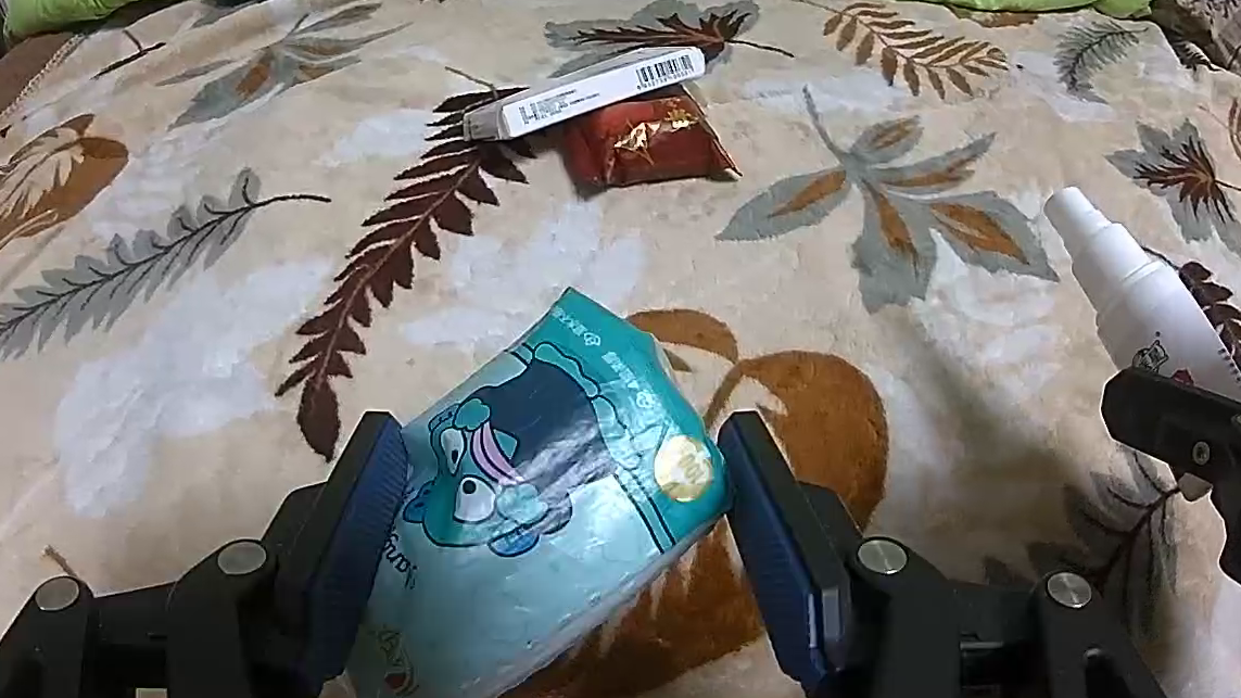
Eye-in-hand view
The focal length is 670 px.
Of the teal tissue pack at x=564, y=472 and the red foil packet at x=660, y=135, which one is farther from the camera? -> red foil packet
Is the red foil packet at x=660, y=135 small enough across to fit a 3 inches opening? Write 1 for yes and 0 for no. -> 1
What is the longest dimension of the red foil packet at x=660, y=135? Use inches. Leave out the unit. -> 2.7
